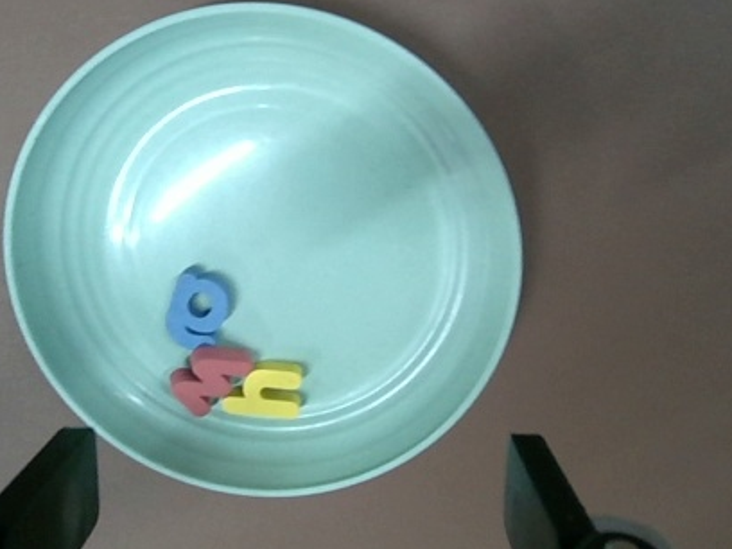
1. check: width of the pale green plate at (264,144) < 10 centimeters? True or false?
False.
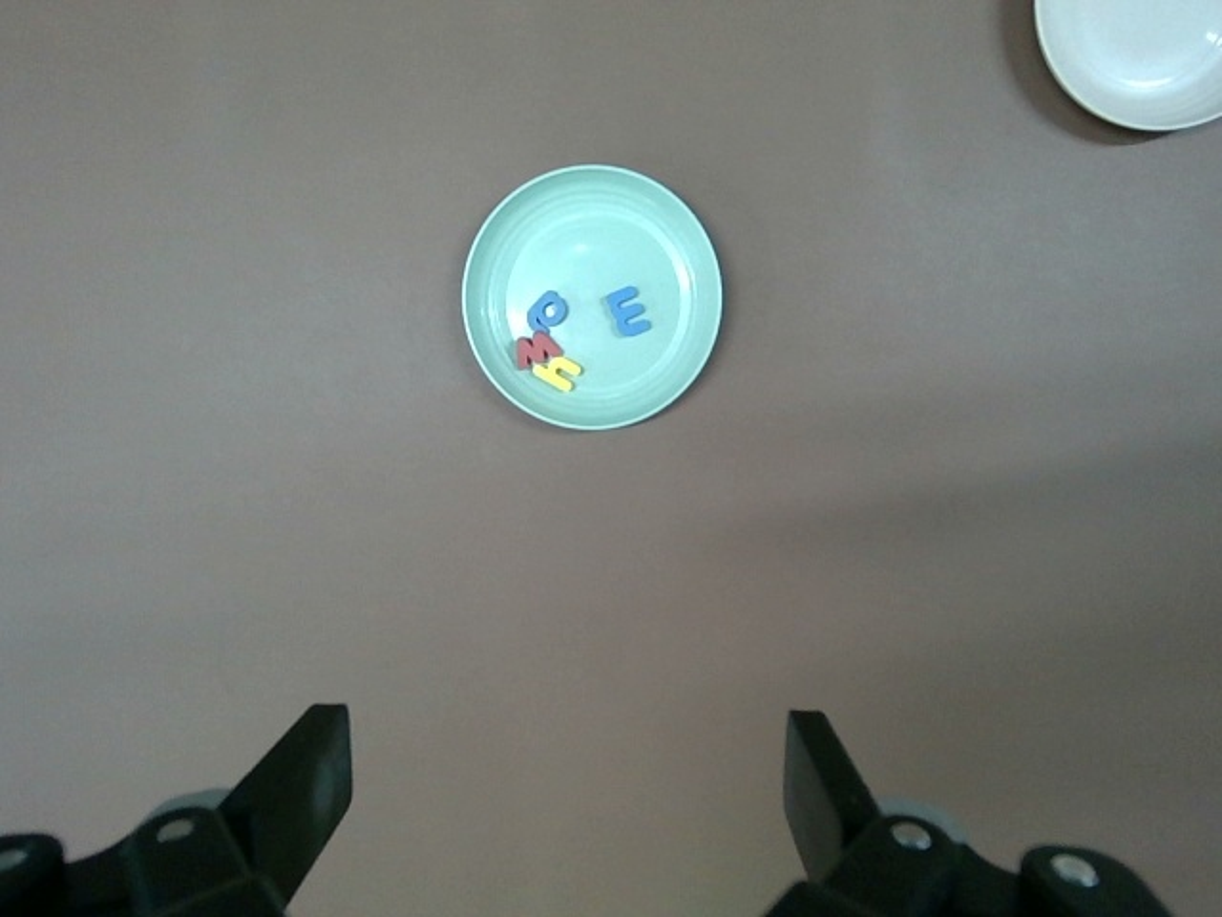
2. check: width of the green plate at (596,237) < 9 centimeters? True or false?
False.
